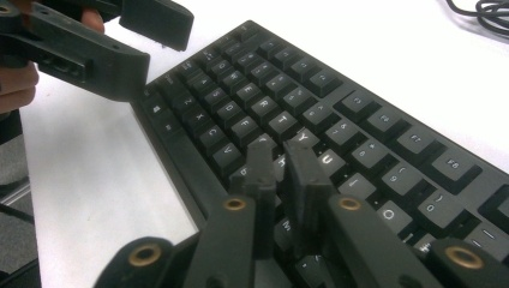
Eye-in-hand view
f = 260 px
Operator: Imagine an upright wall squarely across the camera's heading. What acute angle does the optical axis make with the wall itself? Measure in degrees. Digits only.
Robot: 36
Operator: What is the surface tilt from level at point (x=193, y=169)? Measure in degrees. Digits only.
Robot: 6
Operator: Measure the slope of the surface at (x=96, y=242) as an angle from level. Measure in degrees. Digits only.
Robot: 0
